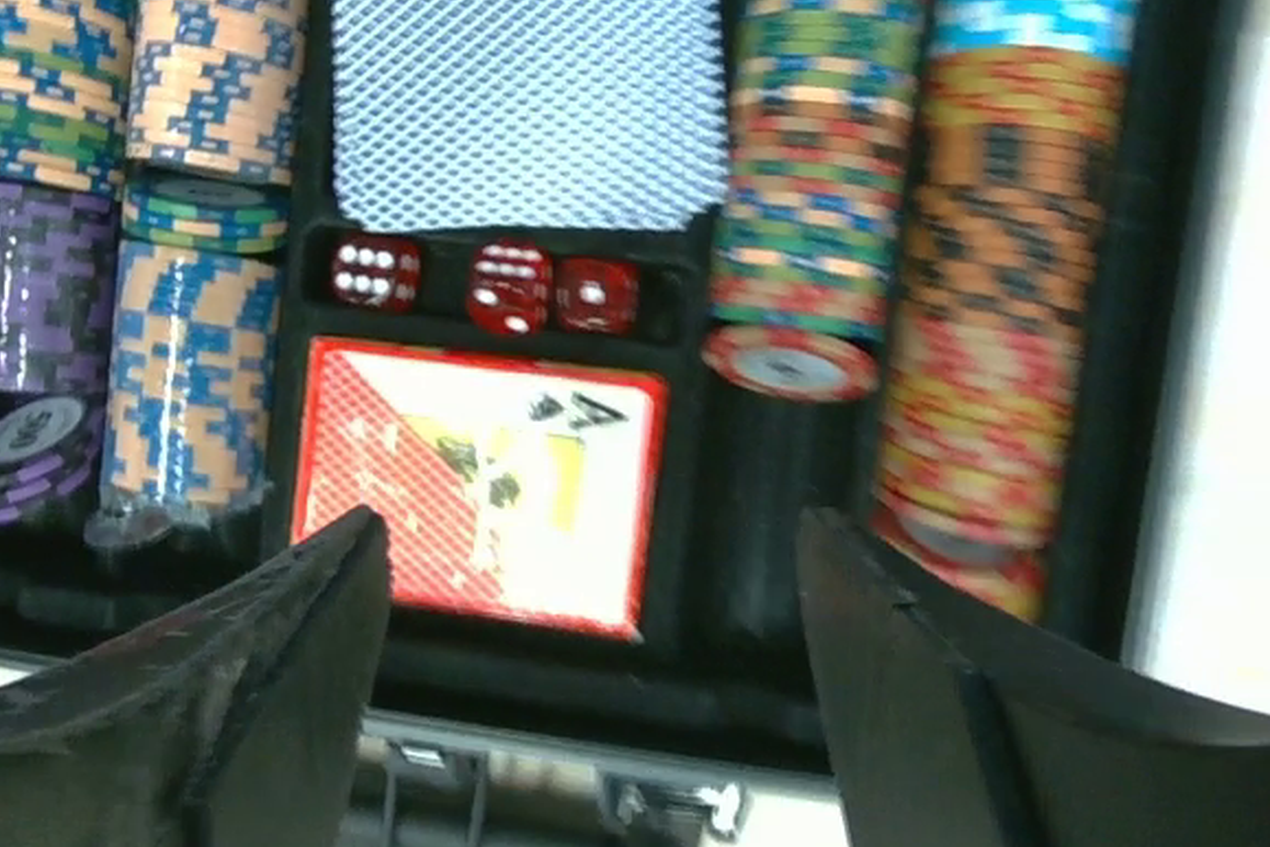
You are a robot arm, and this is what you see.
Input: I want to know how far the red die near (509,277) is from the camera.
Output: 9.4 in.
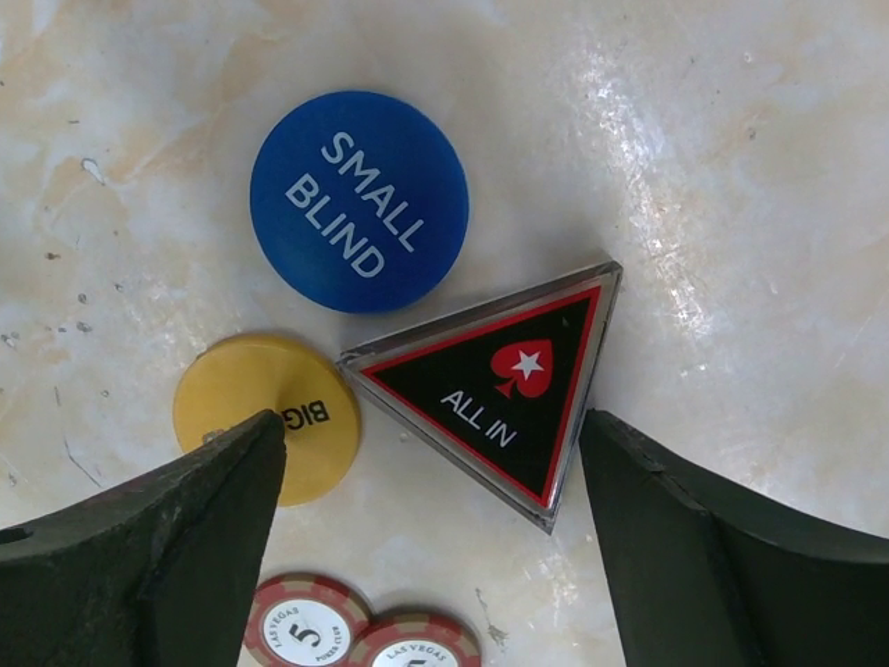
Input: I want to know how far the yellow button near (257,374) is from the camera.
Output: 5.8 in.
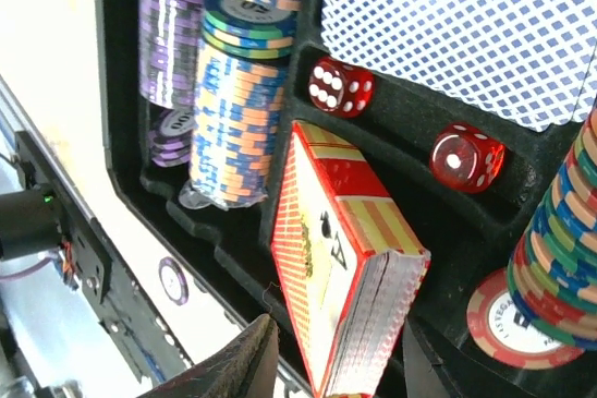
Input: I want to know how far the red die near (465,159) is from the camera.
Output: 5.7 in.
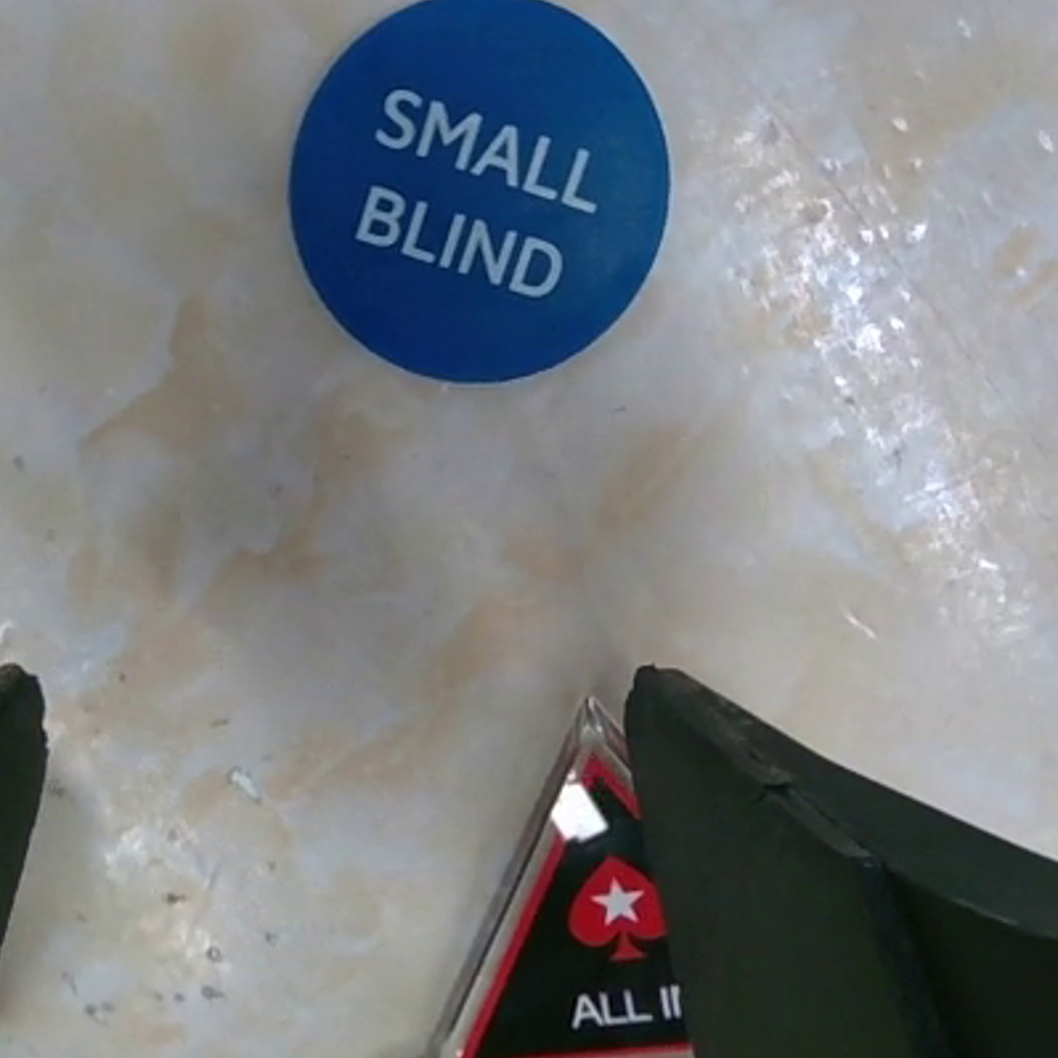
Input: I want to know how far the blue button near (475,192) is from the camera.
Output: 5.8 in.
